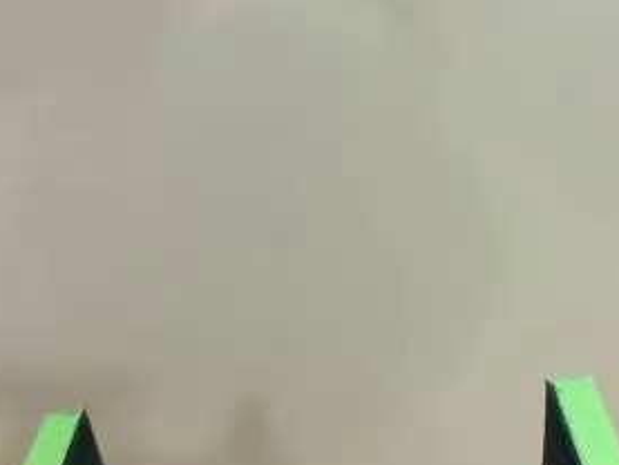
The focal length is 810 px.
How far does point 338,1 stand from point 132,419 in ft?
0.86

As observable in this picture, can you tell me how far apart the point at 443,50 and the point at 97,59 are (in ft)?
0.66

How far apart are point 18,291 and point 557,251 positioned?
295 mm

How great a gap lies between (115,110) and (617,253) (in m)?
0.30

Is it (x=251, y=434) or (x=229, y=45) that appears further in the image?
(x=229, y=45)

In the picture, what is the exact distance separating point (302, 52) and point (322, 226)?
0.10 metres

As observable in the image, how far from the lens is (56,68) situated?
41.9 cm

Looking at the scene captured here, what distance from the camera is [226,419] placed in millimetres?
393

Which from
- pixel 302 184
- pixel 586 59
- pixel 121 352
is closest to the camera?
pixel 121 352

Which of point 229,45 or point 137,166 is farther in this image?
point 229,45

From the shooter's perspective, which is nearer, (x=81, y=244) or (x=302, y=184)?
(x=81, y=244)

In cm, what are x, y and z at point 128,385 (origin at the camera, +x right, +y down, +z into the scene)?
(-8.9, 7.6, 38.8)

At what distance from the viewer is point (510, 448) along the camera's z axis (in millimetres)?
418

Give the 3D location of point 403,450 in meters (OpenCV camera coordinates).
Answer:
(0.048, 0.112, 0.407)

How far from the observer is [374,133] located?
448mm

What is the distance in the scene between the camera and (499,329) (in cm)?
43.4

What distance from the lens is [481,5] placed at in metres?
0.48

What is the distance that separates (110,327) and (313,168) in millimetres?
136

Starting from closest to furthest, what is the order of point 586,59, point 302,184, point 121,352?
point 121,352 < point 302,184 < point 586,59

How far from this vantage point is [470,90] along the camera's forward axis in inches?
18.39

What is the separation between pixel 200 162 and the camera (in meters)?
0.42

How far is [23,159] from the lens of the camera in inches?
15.89

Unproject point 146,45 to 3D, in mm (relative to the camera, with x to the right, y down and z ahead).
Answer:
(-90, -102, 432)
